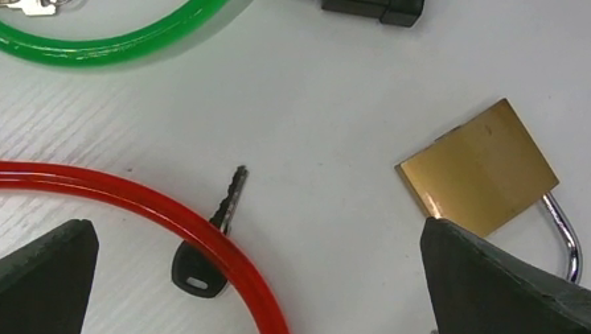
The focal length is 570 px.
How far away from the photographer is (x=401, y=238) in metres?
0.281

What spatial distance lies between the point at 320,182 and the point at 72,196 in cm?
11.6

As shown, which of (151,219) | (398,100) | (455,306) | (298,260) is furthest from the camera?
(398,100)

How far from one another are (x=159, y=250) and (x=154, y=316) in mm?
30

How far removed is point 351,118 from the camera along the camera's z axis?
0.286 m

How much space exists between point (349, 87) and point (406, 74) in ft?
0.102

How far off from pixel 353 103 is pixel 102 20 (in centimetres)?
12.9

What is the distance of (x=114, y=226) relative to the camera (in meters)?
0.257

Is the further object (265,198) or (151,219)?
(265,198)

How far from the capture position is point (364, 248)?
277mm

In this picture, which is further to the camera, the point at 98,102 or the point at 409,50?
the point at 409,50

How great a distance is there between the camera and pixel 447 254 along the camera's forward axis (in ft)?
0.434

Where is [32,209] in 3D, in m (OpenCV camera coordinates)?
(-0.119, 0.019, 0.252)

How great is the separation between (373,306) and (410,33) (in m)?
0.140

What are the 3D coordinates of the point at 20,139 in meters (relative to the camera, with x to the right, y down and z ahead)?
(-0.127, -0.013, 0.255)

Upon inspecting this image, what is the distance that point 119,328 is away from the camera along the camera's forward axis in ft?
0.824

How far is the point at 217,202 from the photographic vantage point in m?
0.267

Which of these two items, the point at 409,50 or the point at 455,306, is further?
the point at 409,50

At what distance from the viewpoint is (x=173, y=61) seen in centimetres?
27.4

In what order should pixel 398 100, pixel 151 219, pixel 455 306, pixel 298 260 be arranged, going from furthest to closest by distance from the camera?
pixel 398 100
pixel 298 260
pixel 151 219
pixel 455 306

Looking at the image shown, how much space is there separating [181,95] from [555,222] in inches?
7.78

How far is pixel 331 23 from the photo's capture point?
29.2 cm

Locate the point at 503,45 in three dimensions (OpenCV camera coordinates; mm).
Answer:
(109, -64, 307)
